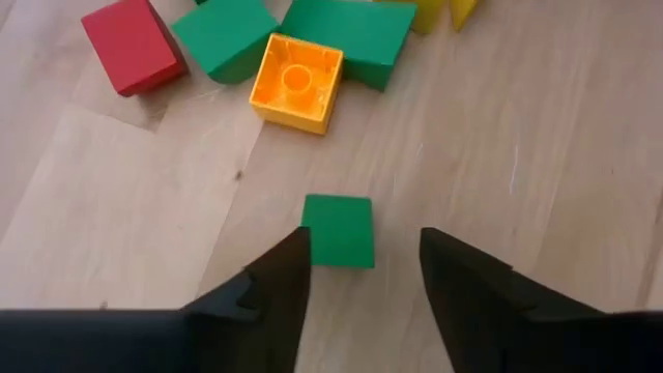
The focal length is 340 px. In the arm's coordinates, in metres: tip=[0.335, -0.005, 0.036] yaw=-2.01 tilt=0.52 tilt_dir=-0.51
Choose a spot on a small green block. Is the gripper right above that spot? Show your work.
Small green block: pixel (339, 230)
Where the gripper would land: (358, 248)
Error right in the picture ≈ -0.007 m
Error up in the picture ≈ 0.008 m
Picture right, in the arm's axes = (cos(yaw), sin(yaw)) = (cos(-2.01), sin(-2.01)) = (-0.425, -0.905)
Picture up, in the arm's axes = (-sin(yaw), cos(yaw)) = (0.905, -0.425)
Move = error right × picture right + error up × picture up = -0.007 × (-0.425, -0.905) + 0.008 × (0.905, -0.425) = (0.010, 0.003) m
Goal = tip + move = (0.335, -0.005) + (0.010, 0.003) = (0.345, -0.002) m
Length of the move = √(0.010² + 0.003²) = 0.010 m
Lined up (within 0.02 m)? 0.010 < 0.02, so yes
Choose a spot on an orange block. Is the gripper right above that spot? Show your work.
Orange block: pixel (298, 83)
Where the gripper would land: (358, 248)
Error right in the picture ≈ -0.024 m
Error up in the picture ≈ 0.070 m
Picture right, in the arm's axes = (cos(yaw), sin(yaw)) = (cos(-2.01), sin(-2.01)) = (-0.425, -0.905)
Picture up, in the arm's axes = (-sin(yaw), cos(yaw)) = (0.905, -0.425)
Move = error right × picture right + error up × picture up = -0.024 × (-0.425, -0.905) + 0.070 × (0.905, -0.425) = (0.074, -0.008) m
Goal = tip + move = (0.335, -0.005) + (0.074, -0.008) = (0.409, -0.013) m
Length of the move = √(0.074² + (-0.008)²) = 0.074 m
Lined up (within 0.02 m)? 0.074 ≥ 0.02, so no
